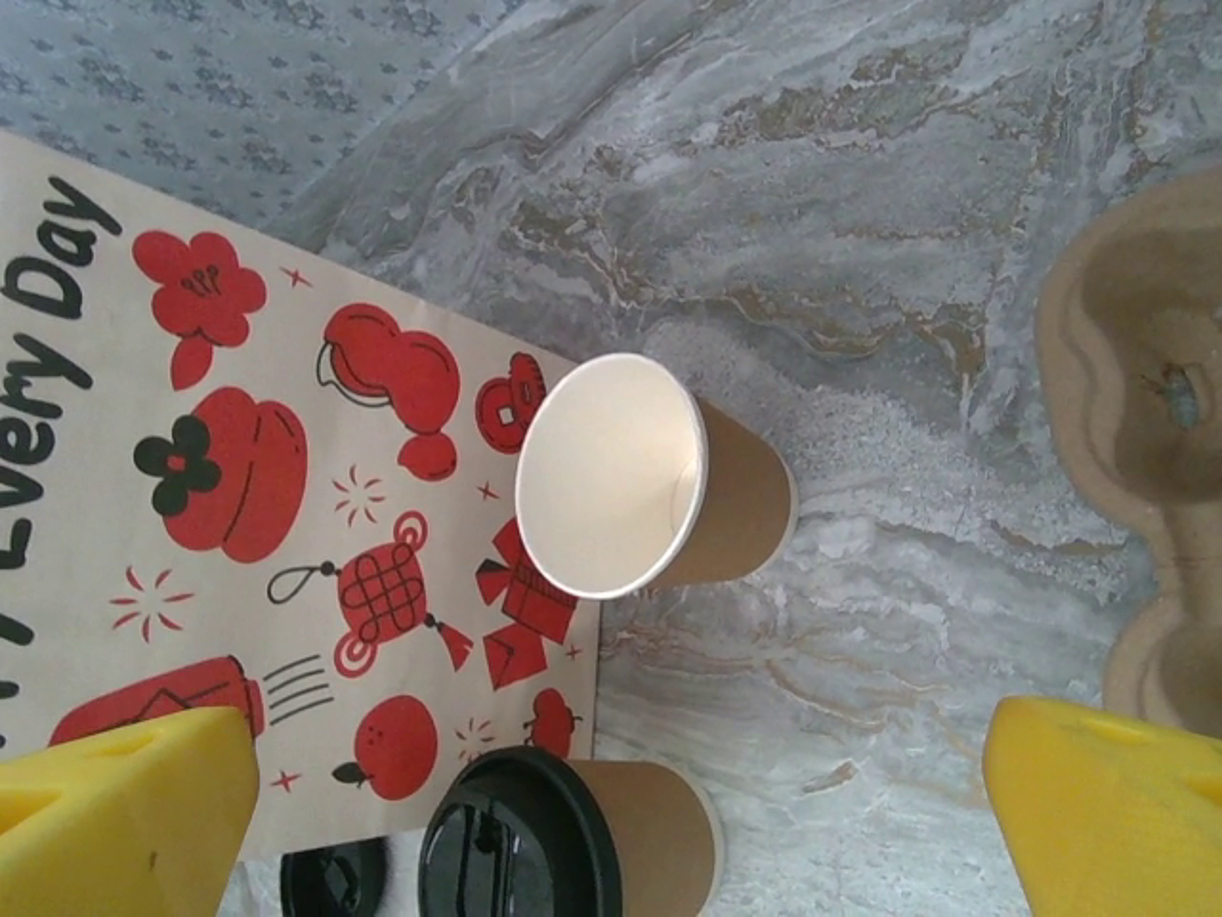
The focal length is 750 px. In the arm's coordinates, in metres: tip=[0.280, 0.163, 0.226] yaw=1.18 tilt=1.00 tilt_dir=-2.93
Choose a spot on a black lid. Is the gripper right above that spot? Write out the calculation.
Black lid: pixel (520, 845)
Spot straight below the gripper: (1046, 712)
Gap right in the picture: about -0.134 m
Gap up in the picture: about -0.036 m
Picture right, in the arm's axes = (cos(yaw), sin(yaw)) = (cos(1.18), sin(1.18)) = (0.381, 0.925)
Picture up, in the arm's axes = (-sin(yaw), cos(yaw)) = (-0.925, 0.381)
Move = gap right * picture right + gap up * picture up = -0.134 * (0.381, 0.925) + (-0.036) * (-0.925, 0.381) = (-0.018, -0.138) m
Target = tip + move = (0.280, 0.163) + (-0.018, -0.138) = (0.262, 0.025) m
Distance to move = sqrt((-0.018)^2 + (-0.138)^2) = 0.139 m
Lined up (within 0.02 m)? 0.139 >= 0.02, so no
